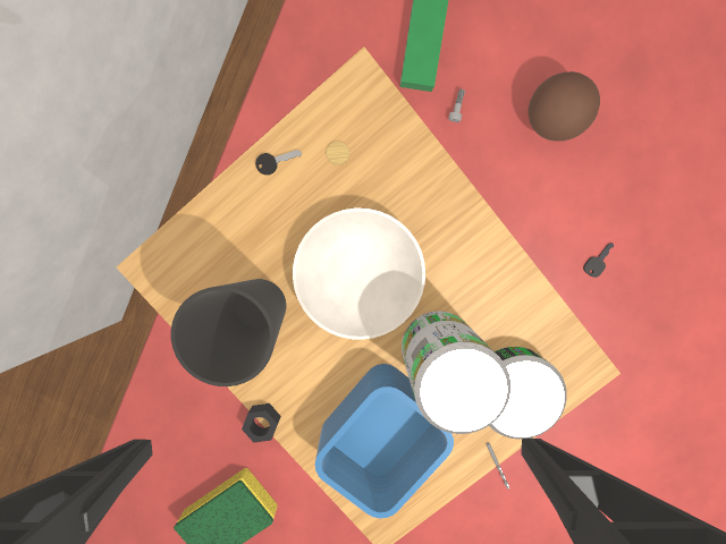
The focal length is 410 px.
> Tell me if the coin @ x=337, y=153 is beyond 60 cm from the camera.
No.
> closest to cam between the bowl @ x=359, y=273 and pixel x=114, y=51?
bowl @ x=359, y=273
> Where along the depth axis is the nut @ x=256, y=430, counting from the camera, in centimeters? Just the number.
42.1
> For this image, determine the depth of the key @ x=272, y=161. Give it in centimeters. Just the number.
38.8
